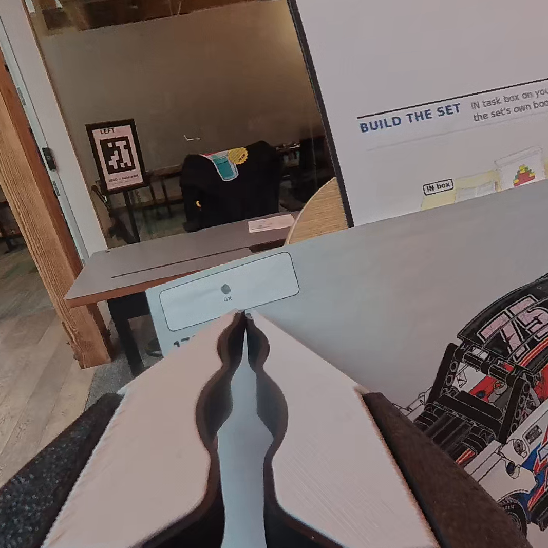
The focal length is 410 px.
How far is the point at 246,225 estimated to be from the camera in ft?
6.787

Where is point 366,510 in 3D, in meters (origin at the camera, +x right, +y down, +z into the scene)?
(0.016, 0.041, 0.064)

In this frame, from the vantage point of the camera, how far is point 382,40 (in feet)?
0.663

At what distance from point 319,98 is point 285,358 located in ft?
0.409

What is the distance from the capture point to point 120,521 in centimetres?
6.0

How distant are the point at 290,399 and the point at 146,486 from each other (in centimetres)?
3.8

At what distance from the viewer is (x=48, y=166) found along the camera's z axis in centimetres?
322.9

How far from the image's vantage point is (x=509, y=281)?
6.88 inches

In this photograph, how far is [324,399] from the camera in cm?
9.2

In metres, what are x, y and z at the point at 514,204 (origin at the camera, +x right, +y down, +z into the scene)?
(0.096, -0.024, 0.181)

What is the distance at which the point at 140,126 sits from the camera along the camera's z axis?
355.0cm

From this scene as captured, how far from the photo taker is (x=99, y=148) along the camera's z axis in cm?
245.2

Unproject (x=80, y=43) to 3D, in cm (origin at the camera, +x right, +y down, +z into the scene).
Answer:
(-141.6, -158.3, 334.0)

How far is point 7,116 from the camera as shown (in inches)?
78.43
